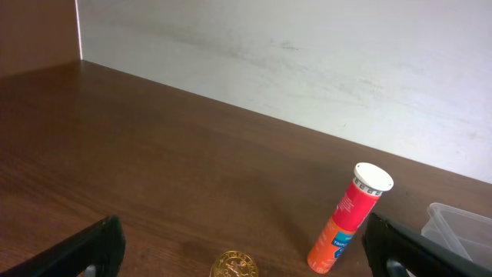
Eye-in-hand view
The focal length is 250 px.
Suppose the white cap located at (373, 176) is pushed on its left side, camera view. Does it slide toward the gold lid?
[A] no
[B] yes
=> [A] no
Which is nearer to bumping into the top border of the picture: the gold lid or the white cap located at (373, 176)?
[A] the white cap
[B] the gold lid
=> [A] the white cap
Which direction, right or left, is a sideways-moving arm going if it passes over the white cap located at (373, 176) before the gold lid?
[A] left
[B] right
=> [A] left
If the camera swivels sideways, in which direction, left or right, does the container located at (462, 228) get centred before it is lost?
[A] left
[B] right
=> [B] right
